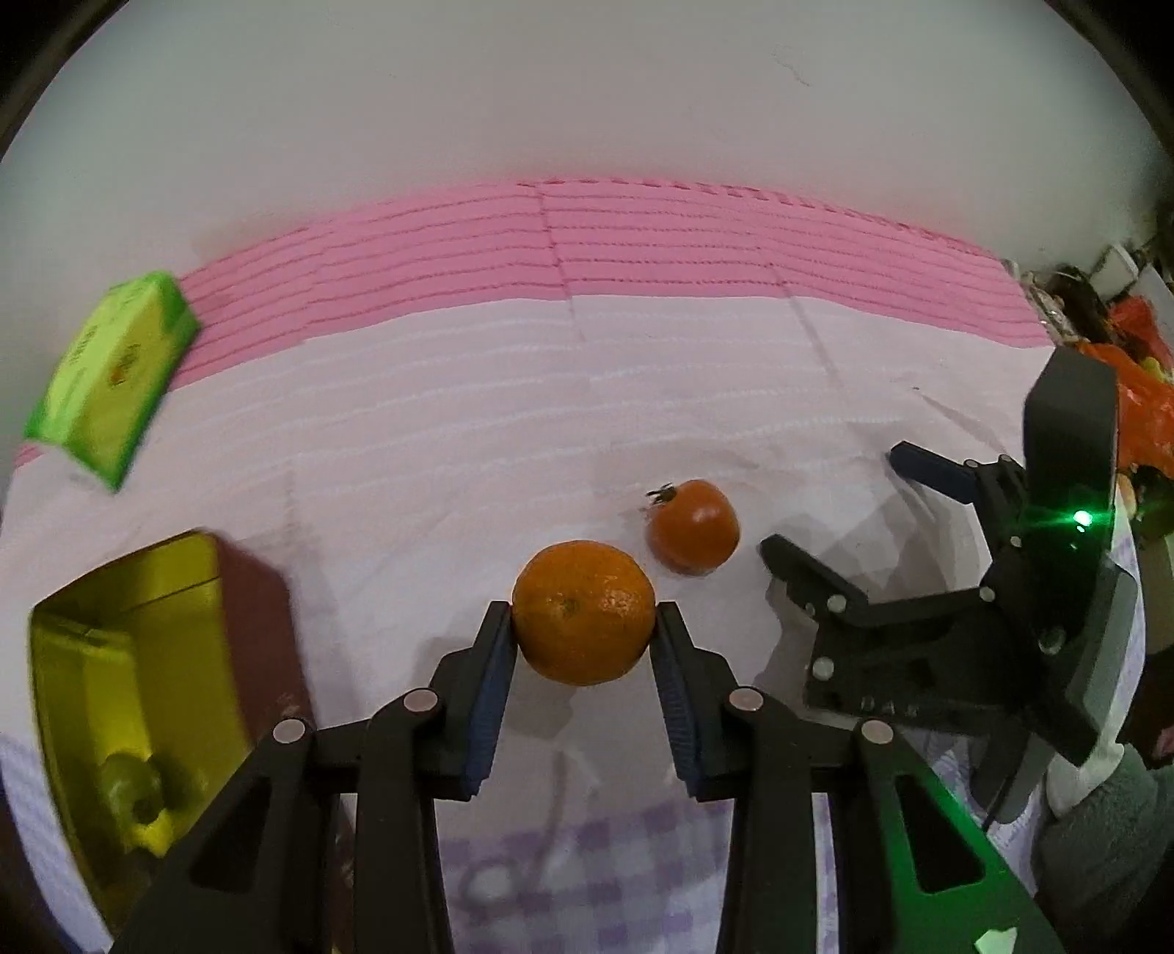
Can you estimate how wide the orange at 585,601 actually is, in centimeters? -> 3.5 centimeters
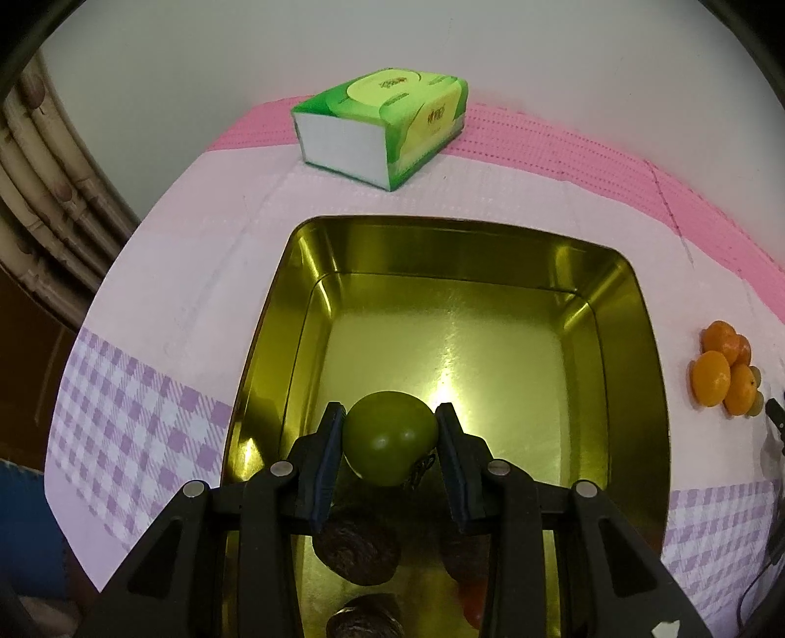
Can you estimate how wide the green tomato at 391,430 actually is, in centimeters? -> 3.2 centimeters
